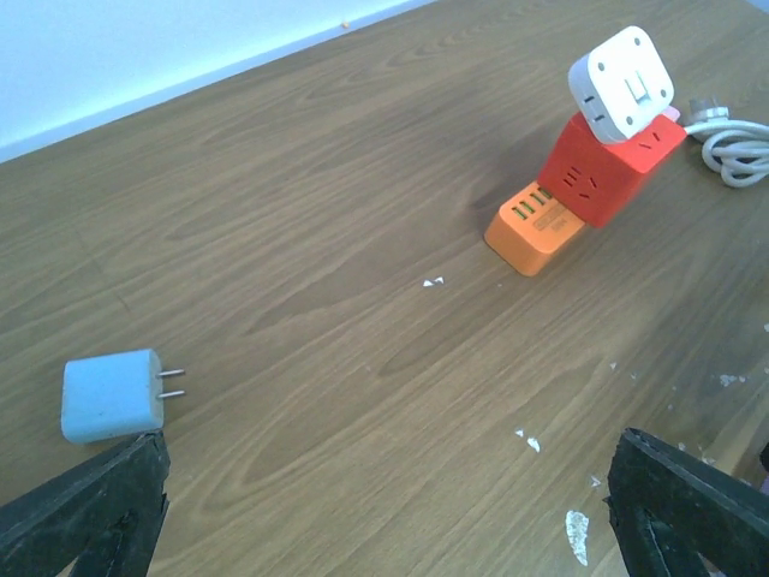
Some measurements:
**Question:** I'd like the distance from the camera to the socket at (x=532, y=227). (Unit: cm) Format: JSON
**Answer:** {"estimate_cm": 32.8}

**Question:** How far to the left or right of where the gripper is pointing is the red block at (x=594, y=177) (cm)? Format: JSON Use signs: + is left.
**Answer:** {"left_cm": -13.8}

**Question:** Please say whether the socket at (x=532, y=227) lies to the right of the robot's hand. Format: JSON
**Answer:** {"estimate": true}

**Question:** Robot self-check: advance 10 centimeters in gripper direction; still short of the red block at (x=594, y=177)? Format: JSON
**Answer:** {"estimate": true}

